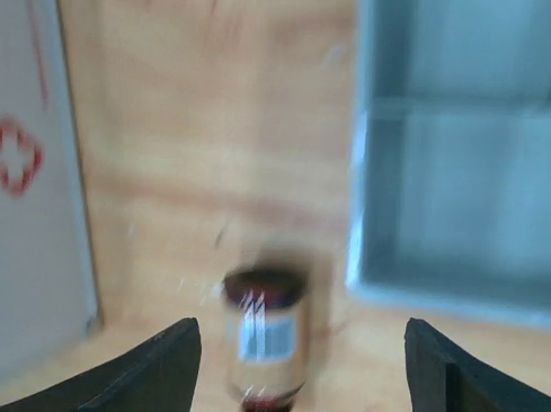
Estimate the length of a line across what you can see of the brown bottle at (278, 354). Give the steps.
Real size ~ 4.1 cm
Opposite edges: (229, 356), (307, 354)
Apparent size = sqrt((307 - 229)**2 + (356 - 354)**2) = 78 px
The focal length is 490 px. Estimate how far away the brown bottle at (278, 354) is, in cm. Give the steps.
Depth = focal length * real size / apparent size = 490 * 4.1 / 78 = 25.8 cm
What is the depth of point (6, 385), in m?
0.28
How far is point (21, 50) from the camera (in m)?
0.26
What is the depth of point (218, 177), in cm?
27.7
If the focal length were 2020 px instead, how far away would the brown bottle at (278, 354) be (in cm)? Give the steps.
Depth = focal length * real size / apparent size = 2020 * 4.1 / 78 = 106.2 cm
